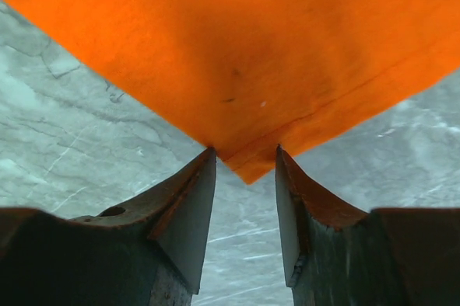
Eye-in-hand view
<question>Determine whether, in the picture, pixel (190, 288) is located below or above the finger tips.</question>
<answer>below</answer>
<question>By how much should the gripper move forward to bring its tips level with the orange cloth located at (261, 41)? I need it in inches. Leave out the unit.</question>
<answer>0.5</answer>
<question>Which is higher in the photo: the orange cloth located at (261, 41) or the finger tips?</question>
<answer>the orange cloth located at (261, 41)</answer>
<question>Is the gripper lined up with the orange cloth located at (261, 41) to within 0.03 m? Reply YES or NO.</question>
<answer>NO</answer>
